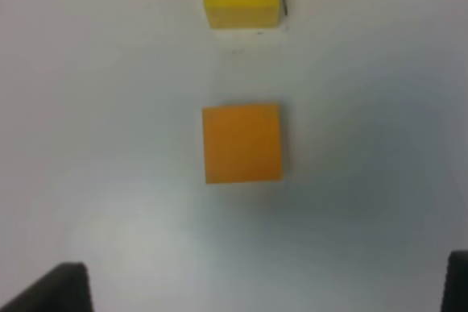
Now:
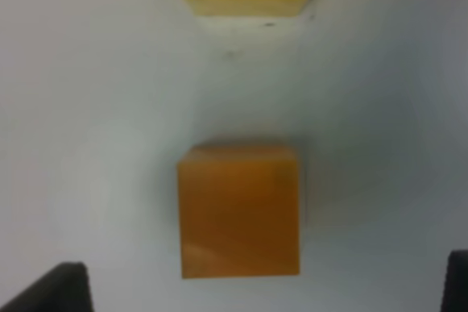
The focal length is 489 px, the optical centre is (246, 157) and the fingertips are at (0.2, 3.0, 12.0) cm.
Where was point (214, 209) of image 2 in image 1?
[226, 138]
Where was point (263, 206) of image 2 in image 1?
[258, 135]
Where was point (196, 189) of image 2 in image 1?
[215, 125]
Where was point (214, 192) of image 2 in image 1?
[226, 127]
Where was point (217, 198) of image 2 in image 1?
[229, 131]
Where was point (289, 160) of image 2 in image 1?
[274, 104]
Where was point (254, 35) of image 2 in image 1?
[249, 40]
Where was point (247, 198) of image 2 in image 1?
[248, 130]
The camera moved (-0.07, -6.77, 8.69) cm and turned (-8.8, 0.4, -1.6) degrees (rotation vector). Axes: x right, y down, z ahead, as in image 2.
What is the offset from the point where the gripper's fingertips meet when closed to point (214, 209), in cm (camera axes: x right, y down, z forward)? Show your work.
In image 1: (226, 138)
Lens distortion: small
Corrected for the turn = (226, 138) rotated by (8.8, -0.4, 1.6) degrees = (224, 61)
Parallax in y = 61 - 209 = -148 px
Pixels from centre = 61 - 157 = -96 px
Depth = (focal length * move down - pixels from centre * move ahead) / parallax = (489 * (-6.77) - (-96) * 8.69) / (-148) = (-3310.53 - (-834.24)) / (-148) = -2476.29 / (-148) = 16.7 cm
Right of the camera = (x - centre x) * depth / focal length = (214 - 246) * 16.7 / 489 = -1.1 cm
Down from the camera = (y - centre y) * depth / focal length = (209 - 157) * 16.7 / 489 = 1.8 cm
From the fingertips = (right, down, depth) - fingertips = (-1.1, 1.8, 16.7) - (0.2, 3.0, 12.0) = (-1.3, -1.2, 4.7) cm
Is that point where the fingertips would close? no
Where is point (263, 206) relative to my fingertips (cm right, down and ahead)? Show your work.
In image 1: (258, 135)
Lens distortion: small
Corrected for the turn = (258, 135) rotated by (8.8, -0.4, 1.6) degrees = (256, 59)
Parallax in y = 59 - 206 = -147 px
Pixels from centre = 59 - 157 = -98 px
Depth = (focal length * move down - pixels from centre * move ahead) / parallax = (489 * (-6.77) - (-98) * 8.69) / (-147) = (-3310.53 - (-851.62)) / (-147) = -2458.91 / (-147) = 16.7 cm
Right of the camera = (x - centre x) * depth / focal length = (263 - 246) * 16.7 / 489 = 0.6 cm
Down from the camera = (y - centre y) * depth / focal length = (206 - 157) * 16.7 / 489 = 1.7 cm
From the fingertips = (right, down, depth) - fingertips = (0.6, 1.7, 16.7) - (0.2, 3.0, 12.0) = (0.4, -1.3, 4.7) cm
Is that point where the fingertips would close? no
